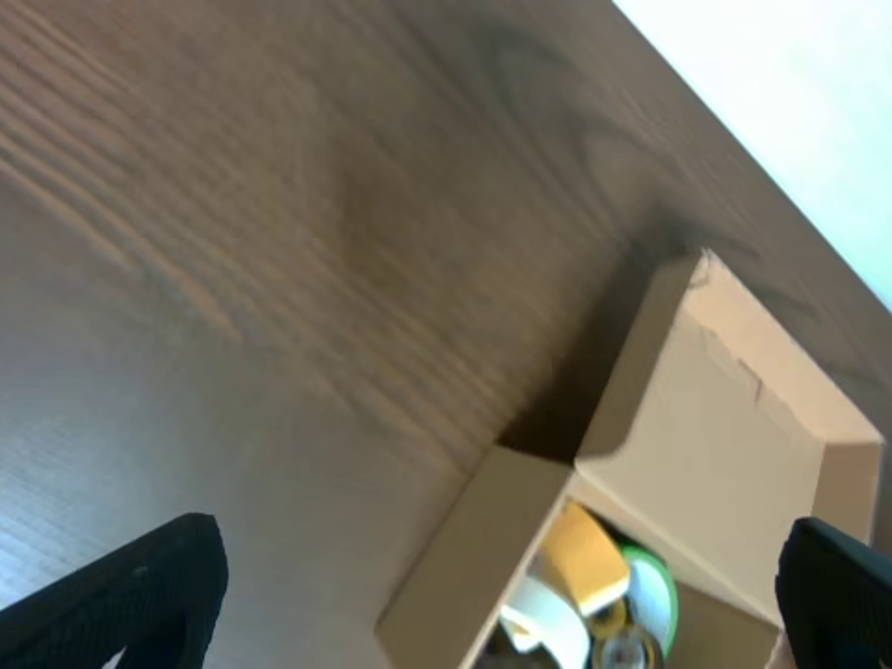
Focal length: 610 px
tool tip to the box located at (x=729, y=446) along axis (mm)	233
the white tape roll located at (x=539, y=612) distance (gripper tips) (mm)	245
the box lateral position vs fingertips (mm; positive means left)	-143
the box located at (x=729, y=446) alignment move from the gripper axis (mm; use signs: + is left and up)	(-143, -153)
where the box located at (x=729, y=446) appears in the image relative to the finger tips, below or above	above
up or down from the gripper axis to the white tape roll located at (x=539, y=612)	down
